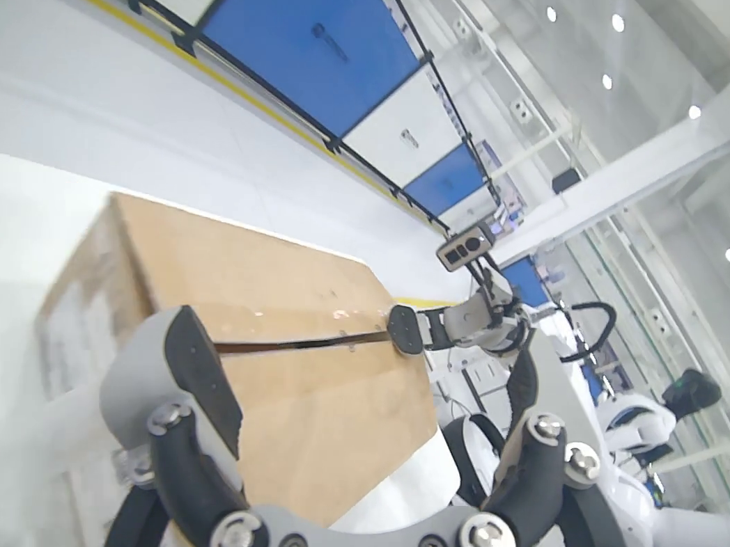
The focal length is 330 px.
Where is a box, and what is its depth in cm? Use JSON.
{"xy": [331, 417], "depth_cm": 25.7}
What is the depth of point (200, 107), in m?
1.78
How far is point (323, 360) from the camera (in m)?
0.27
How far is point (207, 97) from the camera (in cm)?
188.0
